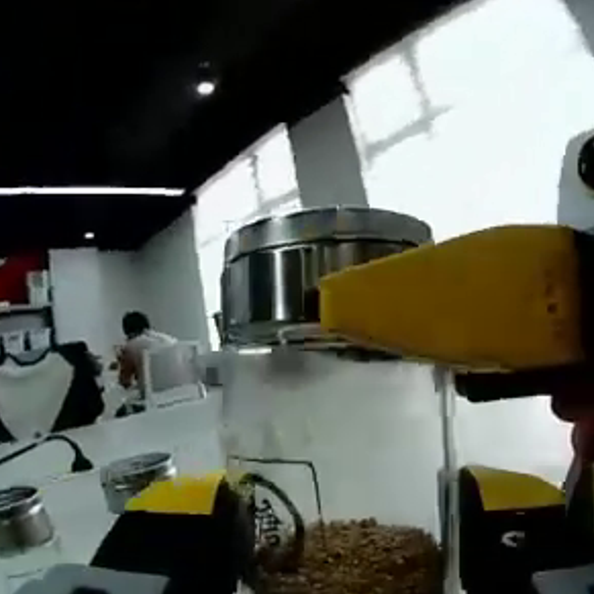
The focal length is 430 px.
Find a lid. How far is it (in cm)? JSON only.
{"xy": [317, 225], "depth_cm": 8.4}
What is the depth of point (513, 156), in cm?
229.0
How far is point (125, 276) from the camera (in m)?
5.057
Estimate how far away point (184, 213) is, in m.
4.608
